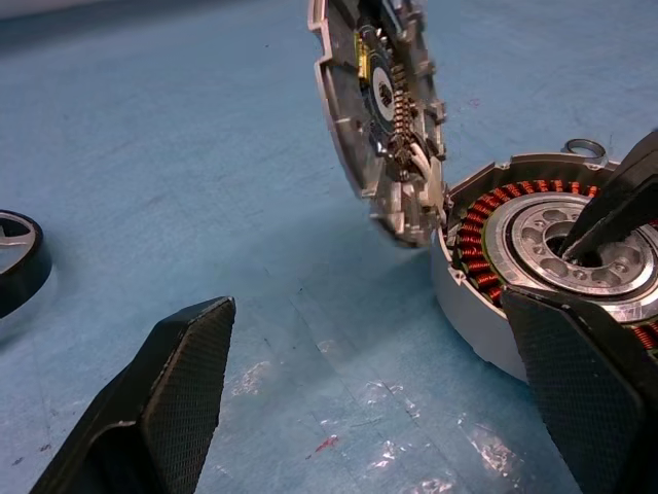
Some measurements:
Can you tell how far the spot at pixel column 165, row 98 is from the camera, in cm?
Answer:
29.3
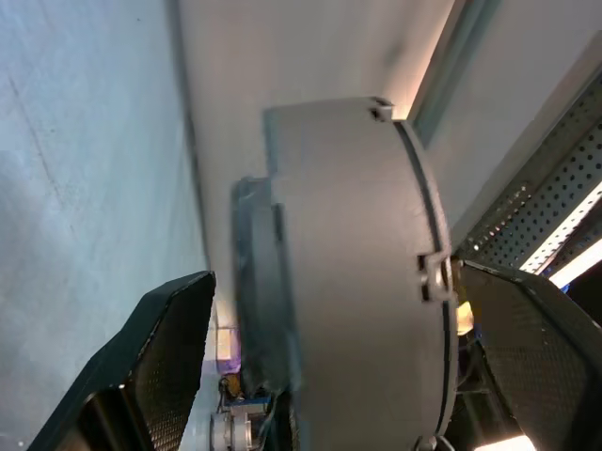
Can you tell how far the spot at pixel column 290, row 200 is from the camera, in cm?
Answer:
8.4
